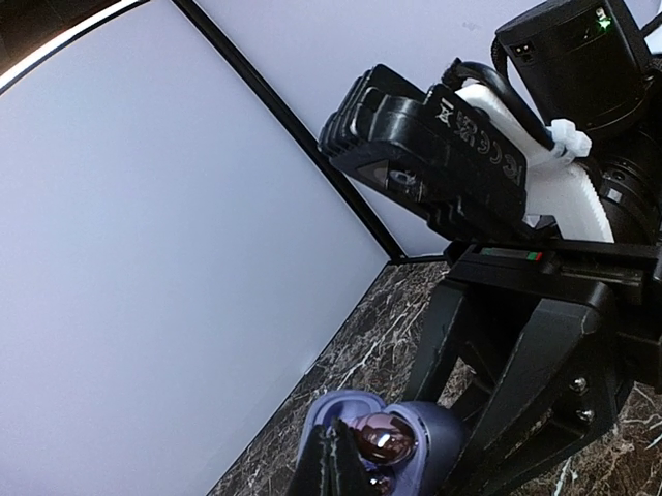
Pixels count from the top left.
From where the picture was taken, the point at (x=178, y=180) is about 70.9 centimetres away.
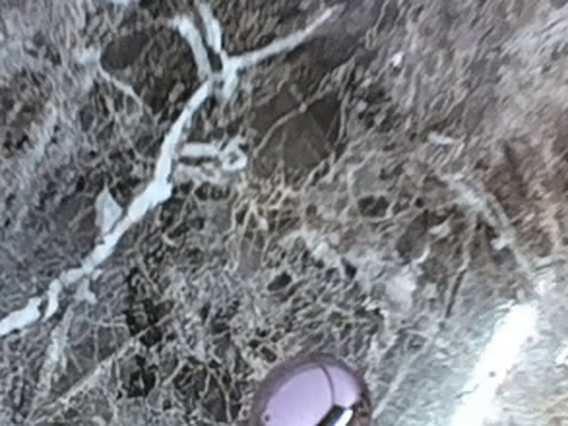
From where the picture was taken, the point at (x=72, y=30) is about 20.5 centimetres away.
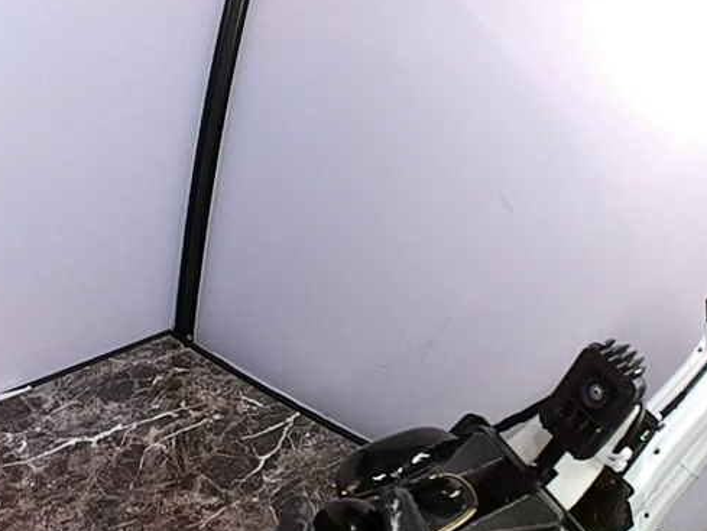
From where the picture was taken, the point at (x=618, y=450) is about 21.8 centimetres away.
